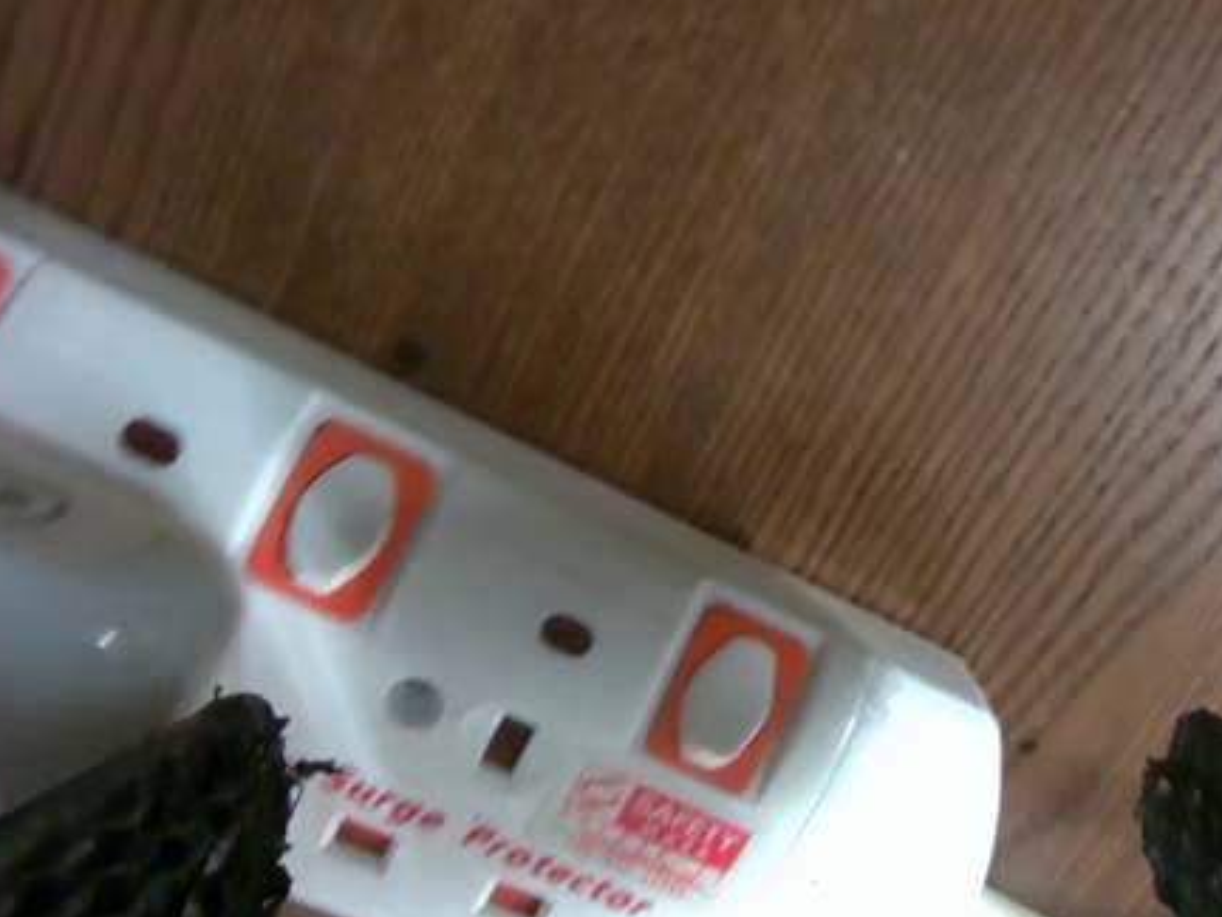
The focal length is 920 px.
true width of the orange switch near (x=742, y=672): 1.5 cm.
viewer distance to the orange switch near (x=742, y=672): 12.1 cm.
